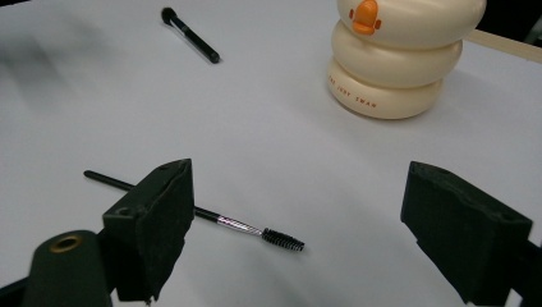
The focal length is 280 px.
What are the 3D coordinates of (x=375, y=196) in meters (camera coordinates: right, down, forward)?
(0.072, 0.029, 0.190)

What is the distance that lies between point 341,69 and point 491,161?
133 millimetres

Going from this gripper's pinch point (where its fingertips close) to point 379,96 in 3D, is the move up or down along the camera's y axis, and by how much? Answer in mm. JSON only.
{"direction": "up", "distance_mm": 54}

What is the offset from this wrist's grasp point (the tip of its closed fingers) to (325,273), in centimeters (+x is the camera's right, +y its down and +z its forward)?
(2.3, 6.0, 4.6)

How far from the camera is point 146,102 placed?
0.874 ft

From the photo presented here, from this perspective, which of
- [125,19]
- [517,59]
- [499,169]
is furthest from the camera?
[125,19]

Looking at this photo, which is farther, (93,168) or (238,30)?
(238,30)

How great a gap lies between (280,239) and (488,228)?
0.379 ft

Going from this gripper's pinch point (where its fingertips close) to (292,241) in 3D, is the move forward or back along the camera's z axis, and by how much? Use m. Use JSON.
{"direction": "forward", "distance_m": 0.052}

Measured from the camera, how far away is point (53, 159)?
22.2 centimetres

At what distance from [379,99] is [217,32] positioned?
23.8 centimetres

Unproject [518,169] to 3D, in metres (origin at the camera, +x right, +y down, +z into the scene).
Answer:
(0.181, 0.011, 0.201)

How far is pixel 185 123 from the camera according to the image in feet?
0.803

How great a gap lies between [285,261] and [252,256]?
0.066 feet

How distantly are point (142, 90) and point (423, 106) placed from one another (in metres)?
0.261

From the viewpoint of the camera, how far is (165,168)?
0.291 ft

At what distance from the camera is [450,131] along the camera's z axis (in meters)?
0.229

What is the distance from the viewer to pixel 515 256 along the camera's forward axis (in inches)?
2.54

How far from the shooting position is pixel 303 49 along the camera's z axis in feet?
1.066

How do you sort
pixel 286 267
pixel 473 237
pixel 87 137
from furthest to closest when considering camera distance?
pixel 87 137
pixel 286 267
pixel 473 237

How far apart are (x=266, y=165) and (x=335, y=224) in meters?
0.066

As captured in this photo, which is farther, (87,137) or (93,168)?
(87,137)

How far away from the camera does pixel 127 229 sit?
6.2 cm

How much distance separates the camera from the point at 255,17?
388mm

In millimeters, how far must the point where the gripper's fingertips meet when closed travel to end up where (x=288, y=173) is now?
93

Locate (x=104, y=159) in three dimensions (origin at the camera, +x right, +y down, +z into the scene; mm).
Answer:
(-132, 4, 221)

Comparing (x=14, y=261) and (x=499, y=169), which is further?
(x=499, y=169)
